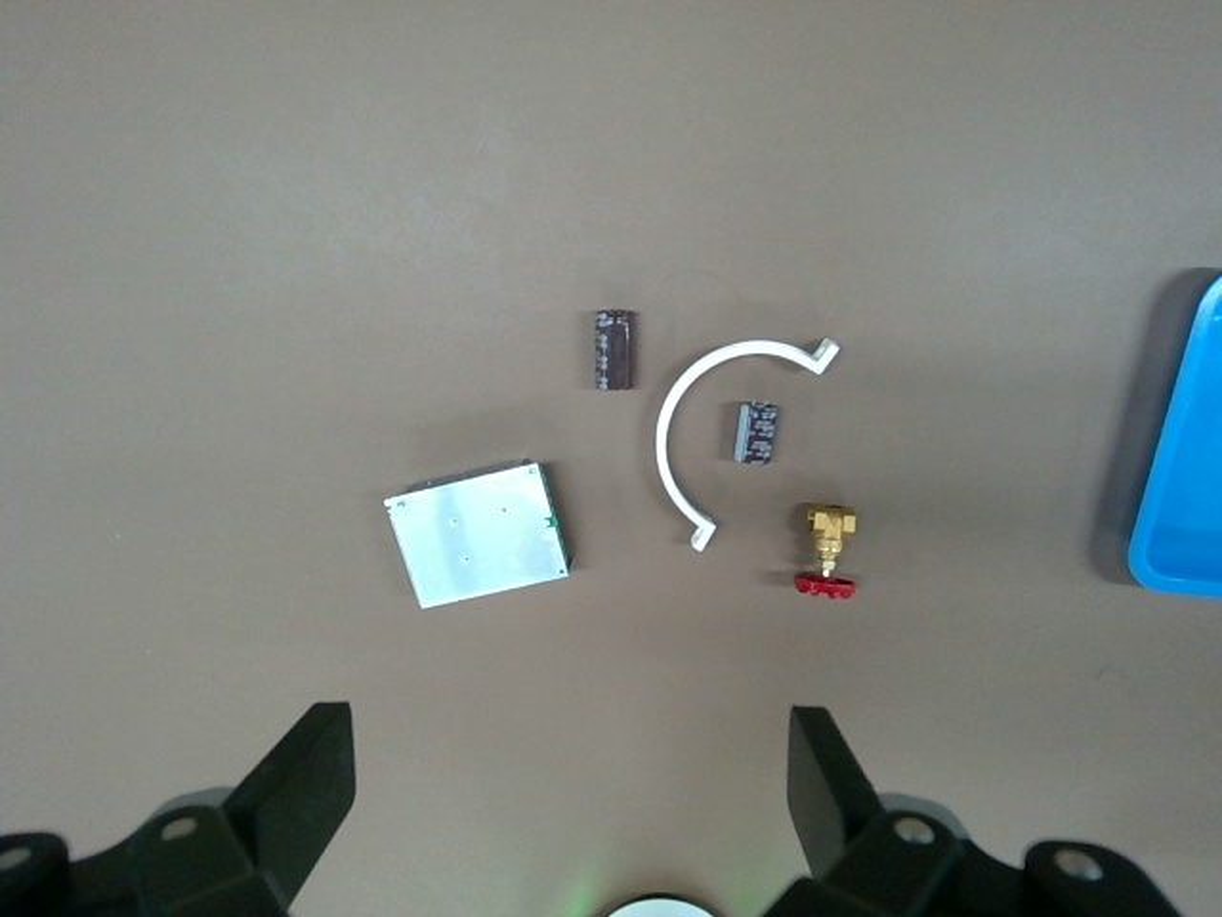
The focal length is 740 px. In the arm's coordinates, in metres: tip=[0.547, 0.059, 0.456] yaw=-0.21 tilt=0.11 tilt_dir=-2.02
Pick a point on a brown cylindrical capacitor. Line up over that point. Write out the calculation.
Brown cylindrical capacitor: at (615, 350)
Spot straight below the gripper: (619, 431)
Offset right in the image ~ 0.000 m
Offset up in the image ~ 0.068 m
Image right, in the arm's axes = (cos(yaw), sin(yaw)) = (cos(-0.21), sin(-0.21)) = (0.978, -0.208)
Image up, in the arm's axes = (-sin(yaw), cos(yaw)) = (0.208, 0.978)
Move = offset right * image right + offset up * image up = 0.000 * (0.978, -0.208) + 0.068 * (0.208, 0.978) = (0.014, 0.067) m
Target = tip + move = (0.547, 0.059) + (0.014, 0.067) = (0.561, 0.126) m
Length of the move = sqrt(0.014**2 + 0.067**2) = 0.068 m
Lined up already (within 0.02 m)? 0.068 >= 0.02, so no
